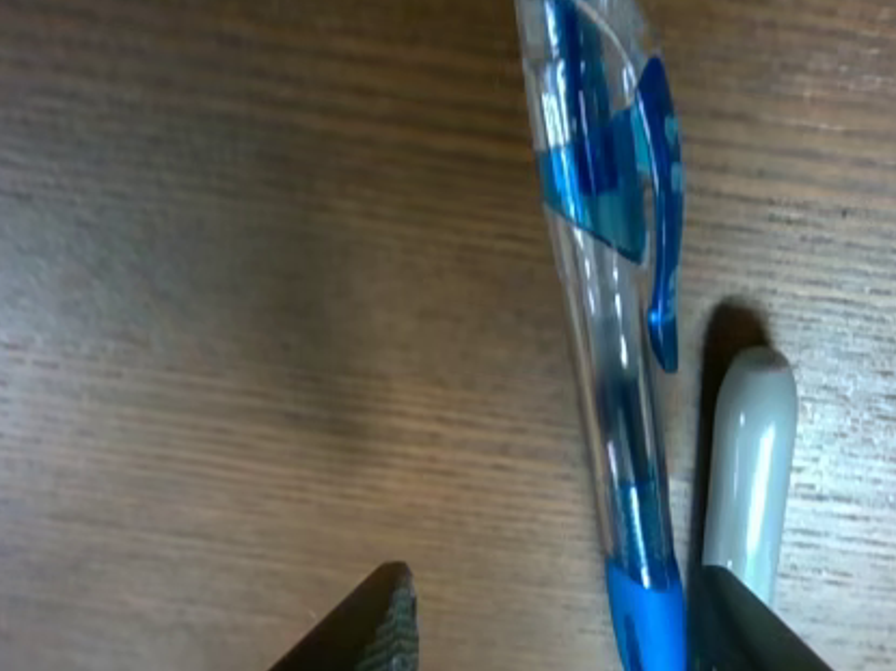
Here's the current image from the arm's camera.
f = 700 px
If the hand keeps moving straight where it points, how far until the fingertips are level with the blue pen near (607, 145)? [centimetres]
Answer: 0.6 cm.
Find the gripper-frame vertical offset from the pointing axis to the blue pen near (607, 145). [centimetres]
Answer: 5.9 cm up.
